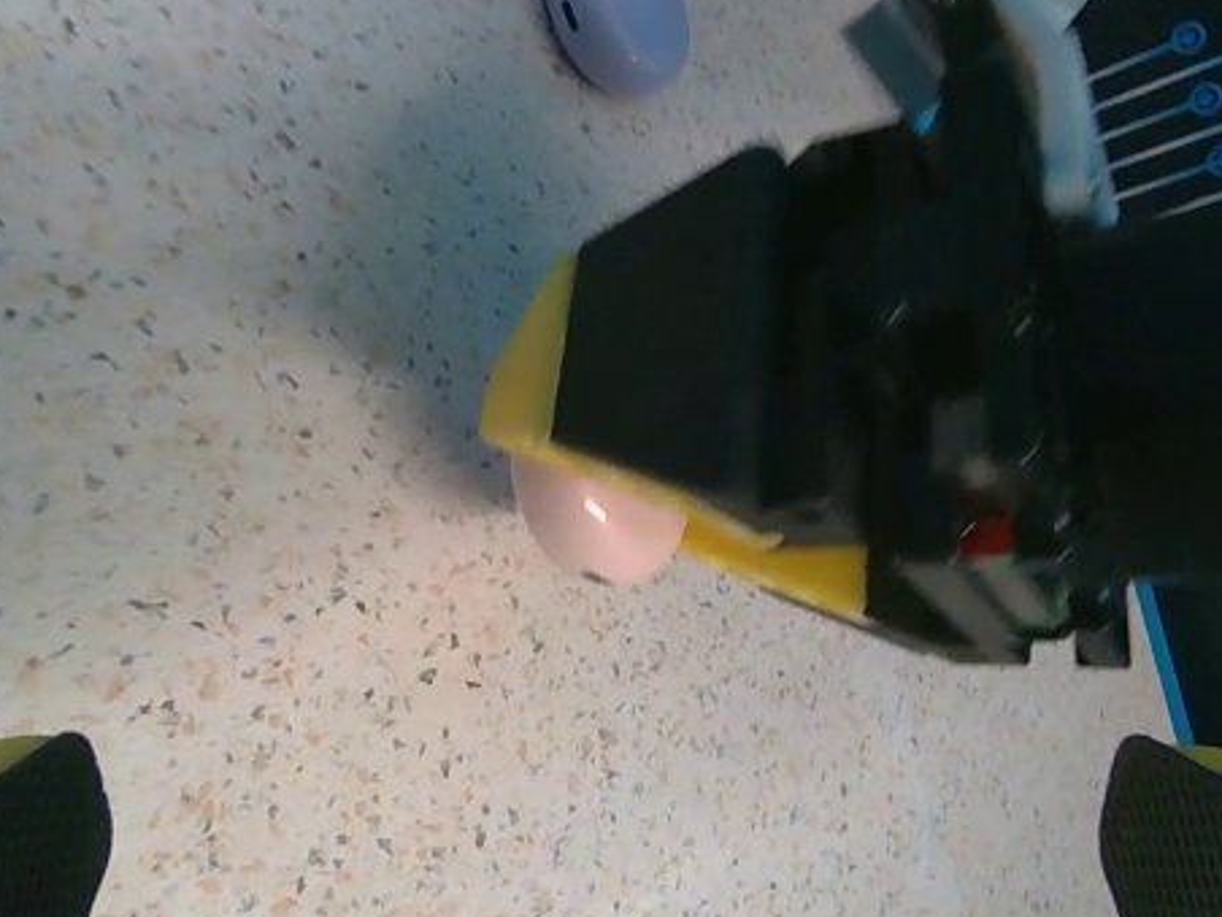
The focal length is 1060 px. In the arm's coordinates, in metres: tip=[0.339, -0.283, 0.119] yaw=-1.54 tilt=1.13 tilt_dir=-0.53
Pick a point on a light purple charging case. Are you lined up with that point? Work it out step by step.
Light purple charging case: at (617, 9)
Going straight down, the gripper lands at: (83, 816)
Error right in the image ≈ 0.094 m
Error up in the image ≈ 0.208 m
Image right, in the arm's axes = (cos(yaw), sin(yaw)) = (cos(-1.54), sin(-1.54)) = (0.031, -1.000)
Image up, in the arm's axes = (-sin(yaw), cos(yaw)) = (1.000, 0.031)
Move = error right · image right + error up · image up = 0.094 · (0.031, -1.000) + 0.208 · (1.000, 0.031) = (0.211, -0.088) m
Goal = tip + move = (0.339, -0.283) + (0.211, -0.088) = (0.550, -0.371) m
Length of the move = √(0.211² + (-0.088)²) = 0.229 m
Lined up (within 0.02 m)? 0.229 ≥ 0.02, so no
